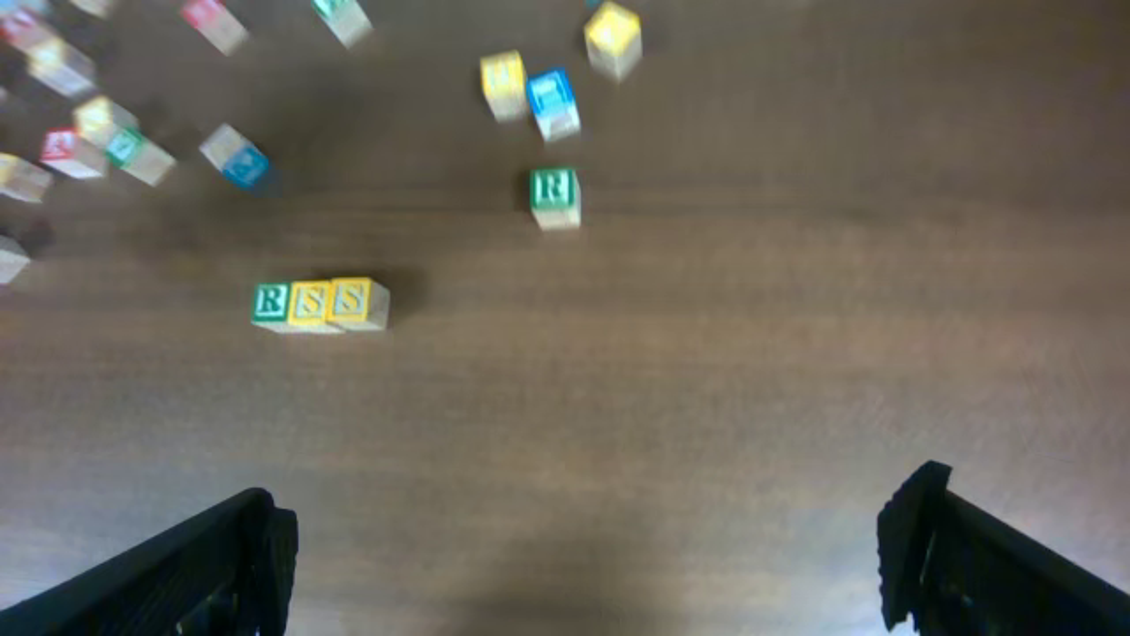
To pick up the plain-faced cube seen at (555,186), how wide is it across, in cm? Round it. 3 centimeters
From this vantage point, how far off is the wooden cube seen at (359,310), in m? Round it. 0.40 meters
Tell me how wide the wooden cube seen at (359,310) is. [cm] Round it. 4 centimeters
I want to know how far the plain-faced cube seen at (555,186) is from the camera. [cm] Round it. 39 centimeters
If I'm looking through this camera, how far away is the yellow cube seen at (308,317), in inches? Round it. 16 inches
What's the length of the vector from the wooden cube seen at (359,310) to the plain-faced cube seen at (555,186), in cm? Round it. 16 centimeters
